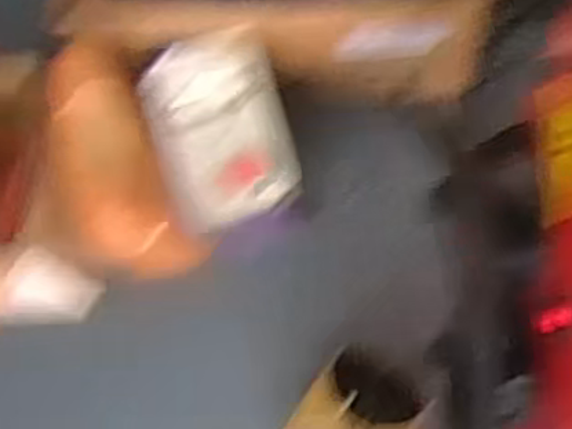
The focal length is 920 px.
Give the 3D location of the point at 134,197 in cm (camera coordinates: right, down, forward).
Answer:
(-15.0, -1.7, 98.3)

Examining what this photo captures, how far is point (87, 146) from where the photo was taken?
3.105 feet

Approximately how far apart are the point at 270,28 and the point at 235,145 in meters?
0.127

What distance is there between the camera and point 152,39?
0.959 meters

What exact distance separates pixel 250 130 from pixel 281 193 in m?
0.071

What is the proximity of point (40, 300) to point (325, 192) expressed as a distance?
0.342 meters

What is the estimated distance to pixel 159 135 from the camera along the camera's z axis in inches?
37.93

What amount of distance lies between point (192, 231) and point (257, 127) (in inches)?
4.90

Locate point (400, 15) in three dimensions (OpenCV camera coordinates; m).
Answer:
(0.128, -0.220, 1.019)

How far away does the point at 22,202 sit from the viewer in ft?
3.160

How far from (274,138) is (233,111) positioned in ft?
0.159

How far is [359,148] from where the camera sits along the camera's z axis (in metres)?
1.099

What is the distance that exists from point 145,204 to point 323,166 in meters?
0.227

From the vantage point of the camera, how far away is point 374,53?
102.2cm

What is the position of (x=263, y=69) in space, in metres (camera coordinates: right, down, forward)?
(-0.019, -0.145, 0.942)

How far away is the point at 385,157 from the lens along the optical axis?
1.109 meters

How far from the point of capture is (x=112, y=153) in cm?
96.0

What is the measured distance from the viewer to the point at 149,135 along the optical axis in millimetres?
975
